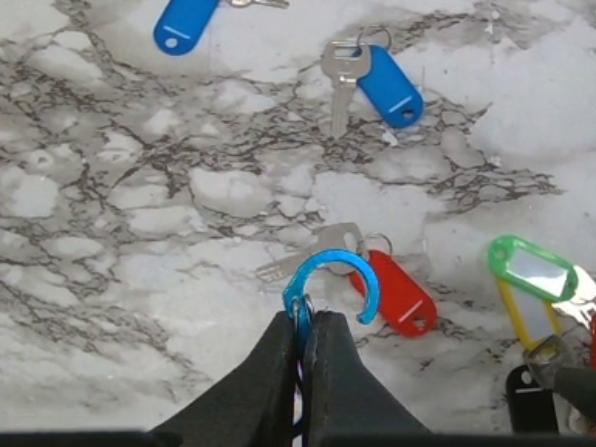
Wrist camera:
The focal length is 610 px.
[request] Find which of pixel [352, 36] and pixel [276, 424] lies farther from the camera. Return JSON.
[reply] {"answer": "pixel [352, 36]"}
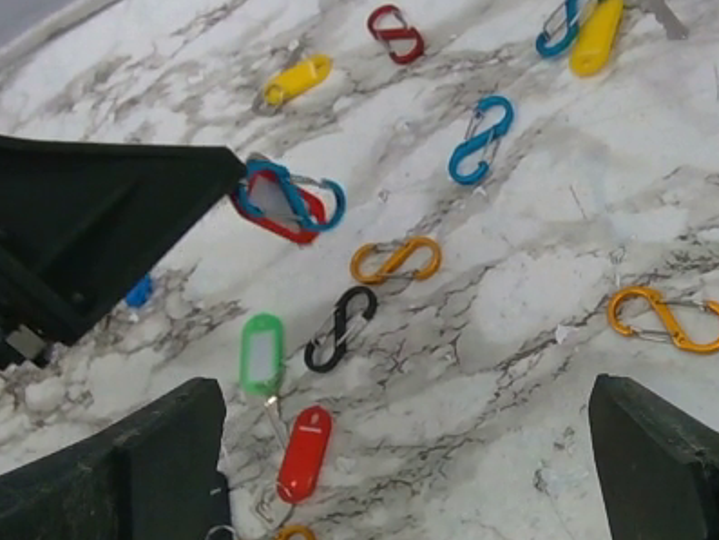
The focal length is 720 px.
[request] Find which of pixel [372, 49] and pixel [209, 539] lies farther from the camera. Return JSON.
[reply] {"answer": "pixel [372, 49]"}
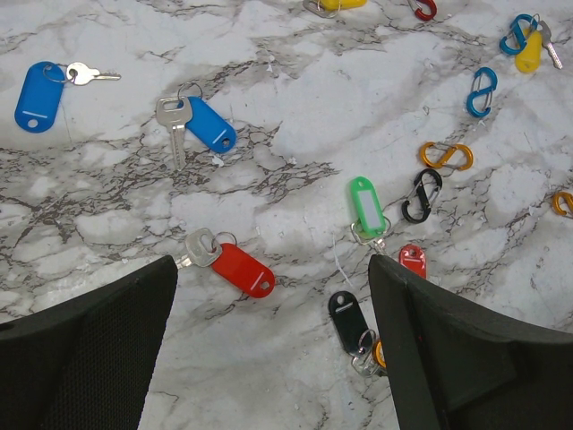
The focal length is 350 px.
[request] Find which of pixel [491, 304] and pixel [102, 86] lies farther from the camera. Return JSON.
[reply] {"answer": "pixel [491, 304]"}
